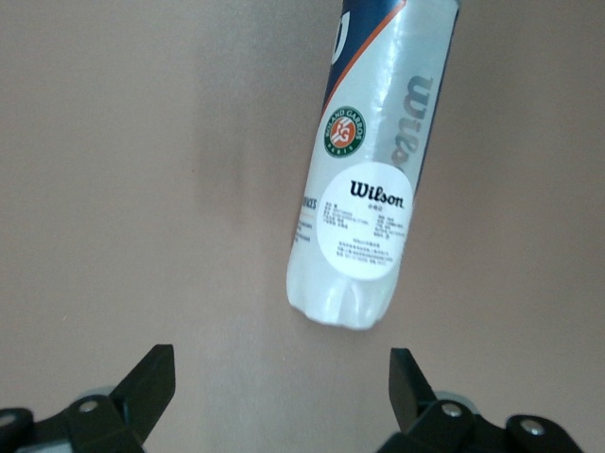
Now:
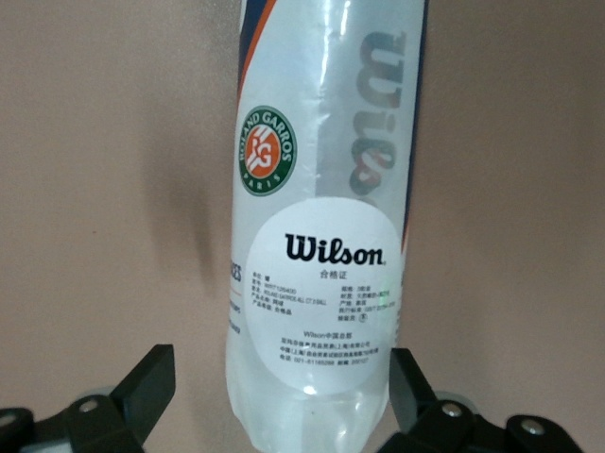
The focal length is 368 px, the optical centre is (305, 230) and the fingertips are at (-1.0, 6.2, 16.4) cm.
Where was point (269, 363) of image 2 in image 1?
[328, 257]
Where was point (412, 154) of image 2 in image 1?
[426, 146]
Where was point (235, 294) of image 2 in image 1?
[308, 217]
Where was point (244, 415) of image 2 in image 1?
[303, 293]
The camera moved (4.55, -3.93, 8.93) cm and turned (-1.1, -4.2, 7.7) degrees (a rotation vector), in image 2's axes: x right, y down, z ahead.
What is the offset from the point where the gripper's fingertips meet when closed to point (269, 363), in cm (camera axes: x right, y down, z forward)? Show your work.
Match in image 1: (328, 257)
Lens distortion: small
Corrected for the turn = (328, 257) rotated by (1.1, 4.2, -7.7) degrees = (358, 245)
Shift in y = 245 - 363 = -118 px
Pixels from centre = 245 - 230 = 15 px
Depth = (focal length * move down - pixels from centre * move ahead) / shift = (368 * (-3.93) - 15 * 8.93) / (-118) = (-1446.24 - 133.95) / (-118) = -1580.19 / (-118) = 13.4 cm
Right of the camera = (x - centre x) * depth / focal length = (269 - 305) * 13.4 / 368 = -1.3 cm
Down from the camera = (y - centre y) * depth / focal length = (363 - 230) * 13.4 / 368 = 4.8 cm
From the fingertips = (right, down, depth) - fingertips = (-1.3, 4.8, 13.4) - (-1.0, 6.2, 16.4) = (-0.3, -1.4, -3.0) cm
Would closing now pinch that exact spot? maybe
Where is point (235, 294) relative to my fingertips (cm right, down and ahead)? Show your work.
Match in image 1: (308, 217)
Lens distortion: small
Corrected for the turn = (308, 217) rotated by (1.1, 4.2, -7.7) degrees = (333, 208)
Shift in x = 333 - 235 = 98 px
Pixels from centre = 333 - 305 = 28 px
Depth = (focal length * move right - pixels from centre * move ahead) / shift = (368 * 4.55 - 28 * 8.93) / 98 = (1674.4 - 250.04) / 98 = 1424.36 / 98 = 14.5 cm
Right of the camera = (x - centre x) * depth / focal length = (235 - 305) * 14.5 / 368 = -2.8 cm
Down from the camera = (y - centre y) * depth / focal length = (294 - 230) * 14.5 / 368 = 2.5 cm
From the fingertips = (right, down, depth) - fingertips = (-2.8, 2.5, 14.5) - (-1.0, 6.2, 16.4) = (-1.8, -3.7, -1.9) cm
Would closing now pinch that exact spot? no
